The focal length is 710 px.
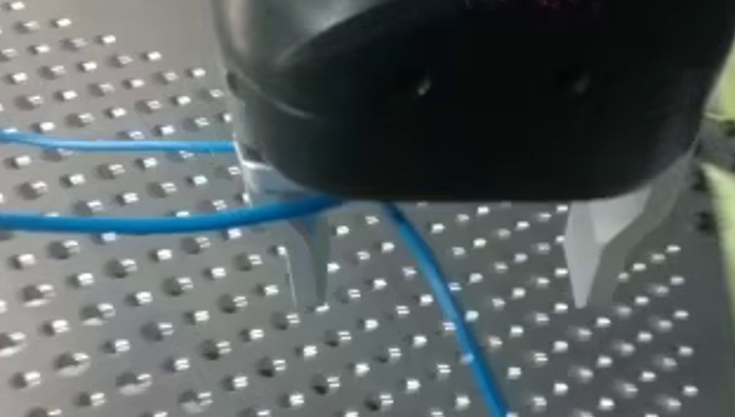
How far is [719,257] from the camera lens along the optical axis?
0.354 meters

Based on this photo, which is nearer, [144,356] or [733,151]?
[144,356]

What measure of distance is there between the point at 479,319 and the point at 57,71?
201 millimetres

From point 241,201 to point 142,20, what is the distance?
10.9 centimetres

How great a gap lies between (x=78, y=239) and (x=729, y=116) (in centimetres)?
37.7

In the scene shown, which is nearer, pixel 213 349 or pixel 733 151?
pixel 213 349

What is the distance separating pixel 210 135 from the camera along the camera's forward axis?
0.309 metres

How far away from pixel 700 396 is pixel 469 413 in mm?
110

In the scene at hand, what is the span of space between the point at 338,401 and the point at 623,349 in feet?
0.436

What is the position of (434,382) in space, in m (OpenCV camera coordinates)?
(0.025, 0.065, 0.263)

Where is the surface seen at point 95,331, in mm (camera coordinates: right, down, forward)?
(-90, 41, 240)

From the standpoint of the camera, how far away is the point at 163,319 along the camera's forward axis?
25.0cm

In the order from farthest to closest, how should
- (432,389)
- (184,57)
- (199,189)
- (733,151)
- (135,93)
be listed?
(733,151) > (184,57) > (135,93) > (199,189) > (432,389)

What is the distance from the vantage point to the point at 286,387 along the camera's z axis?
9.68 inches

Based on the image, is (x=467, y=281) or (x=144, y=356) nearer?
(x=144, y=356)

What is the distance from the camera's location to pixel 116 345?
23.9 cm

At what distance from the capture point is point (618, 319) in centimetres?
31.0

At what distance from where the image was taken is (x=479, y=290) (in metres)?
0.297

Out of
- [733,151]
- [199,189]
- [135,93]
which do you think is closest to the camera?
[199,189]

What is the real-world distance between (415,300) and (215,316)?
0.260 ft

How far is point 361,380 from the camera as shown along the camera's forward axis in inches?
10.08

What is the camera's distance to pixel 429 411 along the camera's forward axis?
0.255m

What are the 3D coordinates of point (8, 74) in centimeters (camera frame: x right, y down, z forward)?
(-14.4, -5.3, 29.8)
